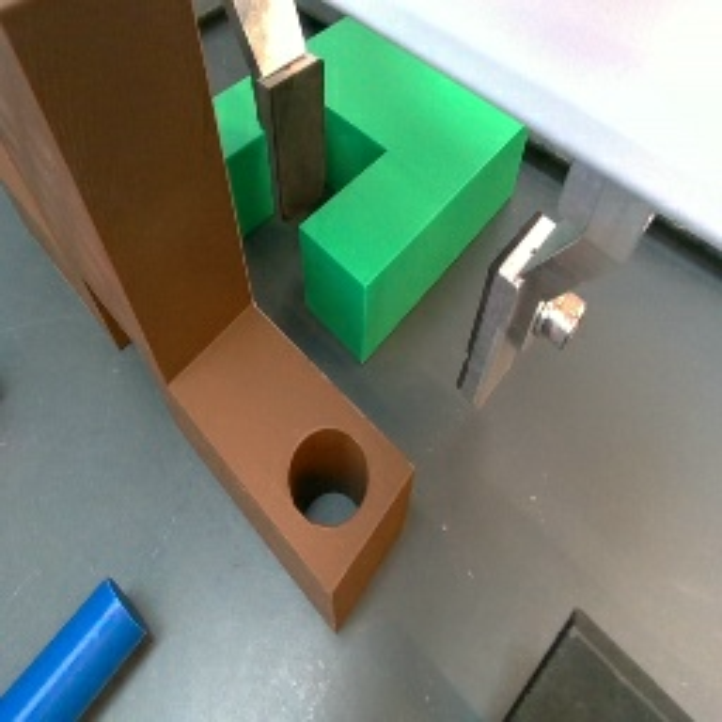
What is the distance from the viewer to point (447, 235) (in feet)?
0.540

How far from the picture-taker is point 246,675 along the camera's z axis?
11.4 centimetres

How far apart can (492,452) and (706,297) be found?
0.110 m

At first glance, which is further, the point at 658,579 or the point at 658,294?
the point at 658,294

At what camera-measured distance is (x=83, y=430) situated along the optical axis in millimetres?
145

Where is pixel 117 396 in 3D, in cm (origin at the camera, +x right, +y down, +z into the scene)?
(-8.1, 0.8, 15.1)

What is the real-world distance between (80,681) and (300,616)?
0.052m

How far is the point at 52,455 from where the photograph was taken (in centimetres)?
14.0

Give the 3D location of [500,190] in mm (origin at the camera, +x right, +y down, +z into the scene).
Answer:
(63, -55, 186)

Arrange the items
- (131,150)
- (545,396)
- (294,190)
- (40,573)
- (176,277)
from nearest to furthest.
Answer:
1. (131,150)
2. (176,277)
3. (40,573)
4. (545,396)
5. (294,190)

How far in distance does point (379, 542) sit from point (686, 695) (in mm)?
84

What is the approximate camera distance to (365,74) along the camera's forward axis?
18.9 cm

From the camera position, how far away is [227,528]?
5.15 inches

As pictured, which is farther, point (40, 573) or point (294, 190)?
point (294, 190)

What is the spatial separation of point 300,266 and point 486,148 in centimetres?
8.0

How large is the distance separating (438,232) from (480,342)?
4.6 centimetres

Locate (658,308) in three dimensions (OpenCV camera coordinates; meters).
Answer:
(0.120, -0.016, 0.172)

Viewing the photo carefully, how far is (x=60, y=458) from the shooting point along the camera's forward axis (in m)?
0.140

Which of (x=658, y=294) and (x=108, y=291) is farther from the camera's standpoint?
(x=658, y=294)

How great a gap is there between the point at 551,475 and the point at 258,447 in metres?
0.092

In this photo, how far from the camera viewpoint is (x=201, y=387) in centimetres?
11.6

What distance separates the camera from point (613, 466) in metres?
0.141

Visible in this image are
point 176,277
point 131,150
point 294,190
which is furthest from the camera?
point 294,190
